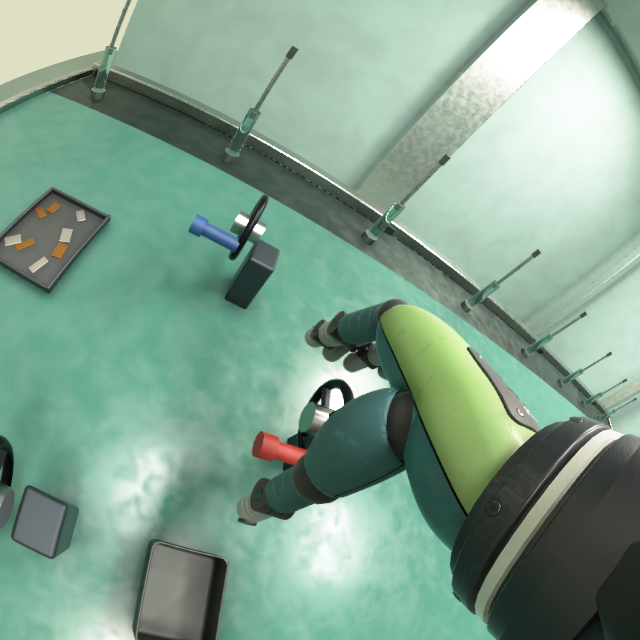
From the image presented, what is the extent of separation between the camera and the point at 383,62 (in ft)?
6.287

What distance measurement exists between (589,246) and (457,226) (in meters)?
1.671

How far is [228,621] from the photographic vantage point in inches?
10.90

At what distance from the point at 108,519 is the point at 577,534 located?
421mm

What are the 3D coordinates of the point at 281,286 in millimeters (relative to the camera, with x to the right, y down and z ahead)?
(-76, -66, 650)

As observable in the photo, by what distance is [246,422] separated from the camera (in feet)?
1.495

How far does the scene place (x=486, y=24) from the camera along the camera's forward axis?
60.11 inches

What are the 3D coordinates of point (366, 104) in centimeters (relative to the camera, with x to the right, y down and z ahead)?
(36.0, -166.8, 219.1)

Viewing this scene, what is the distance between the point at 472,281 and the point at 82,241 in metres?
1.259

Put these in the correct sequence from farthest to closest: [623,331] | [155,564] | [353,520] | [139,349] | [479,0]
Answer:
[623,331] > [479,0] > [353,520] > [139,349] > [155,564]

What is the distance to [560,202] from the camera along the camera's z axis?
8.213 feet

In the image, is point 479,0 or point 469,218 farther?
point 469,218

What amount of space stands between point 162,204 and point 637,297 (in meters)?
4.027

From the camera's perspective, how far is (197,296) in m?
0.523

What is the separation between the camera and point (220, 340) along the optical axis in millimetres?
505

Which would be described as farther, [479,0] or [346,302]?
[479,0]

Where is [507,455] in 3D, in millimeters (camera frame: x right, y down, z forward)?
(44, 32, 66)

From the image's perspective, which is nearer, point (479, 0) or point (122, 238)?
point (122, 238)

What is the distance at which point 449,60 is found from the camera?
1.816m

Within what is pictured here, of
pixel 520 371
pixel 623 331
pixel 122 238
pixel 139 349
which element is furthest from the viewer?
pixel 623 331

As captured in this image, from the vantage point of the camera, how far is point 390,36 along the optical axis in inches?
68.97

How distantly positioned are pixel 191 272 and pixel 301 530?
44.7 centimetres

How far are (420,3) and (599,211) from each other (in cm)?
261.3
